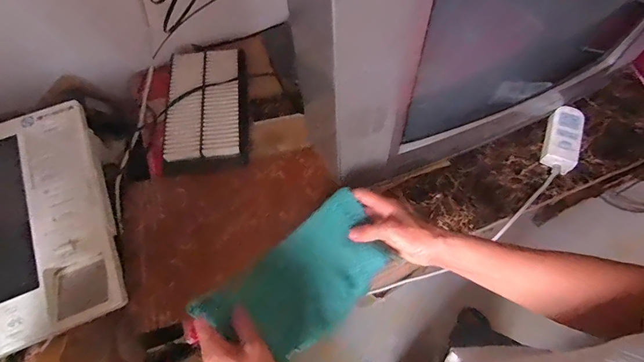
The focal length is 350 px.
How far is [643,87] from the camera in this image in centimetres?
69.6

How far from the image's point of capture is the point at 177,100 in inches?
27.34

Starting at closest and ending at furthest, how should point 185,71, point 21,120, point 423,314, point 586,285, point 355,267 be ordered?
point 586,285, point 355,267, point 21,120, point 185,71, point 423,314

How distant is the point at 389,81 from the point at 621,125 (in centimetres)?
56.9

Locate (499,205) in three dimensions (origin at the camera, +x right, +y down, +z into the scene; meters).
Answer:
(0.307, 0.042, 0.612)

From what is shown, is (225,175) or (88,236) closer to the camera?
(88,236)

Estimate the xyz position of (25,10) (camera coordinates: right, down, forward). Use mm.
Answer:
(-497, -285, 591)

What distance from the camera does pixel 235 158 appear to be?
25.72 inches

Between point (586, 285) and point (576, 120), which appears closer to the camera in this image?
point (586, 285)

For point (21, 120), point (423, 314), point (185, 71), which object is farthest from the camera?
point (423, 314)

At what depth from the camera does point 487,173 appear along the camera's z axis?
639mm

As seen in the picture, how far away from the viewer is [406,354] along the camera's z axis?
105.6 cm

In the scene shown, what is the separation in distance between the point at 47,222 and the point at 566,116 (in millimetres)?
922

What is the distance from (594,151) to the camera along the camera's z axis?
0.691 metres

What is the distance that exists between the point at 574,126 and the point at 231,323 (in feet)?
2.210

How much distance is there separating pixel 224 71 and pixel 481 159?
1.743ft

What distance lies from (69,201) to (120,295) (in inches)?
7.24

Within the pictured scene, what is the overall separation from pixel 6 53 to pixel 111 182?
298 millimetres

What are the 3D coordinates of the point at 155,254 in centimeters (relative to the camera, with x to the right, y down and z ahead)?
(-28.0, 12.4, 59.1)

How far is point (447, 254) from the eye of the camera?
43.0 cm

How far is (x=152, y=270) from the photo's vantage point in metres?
0.579

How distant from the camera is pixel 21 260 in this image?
0.616 meters
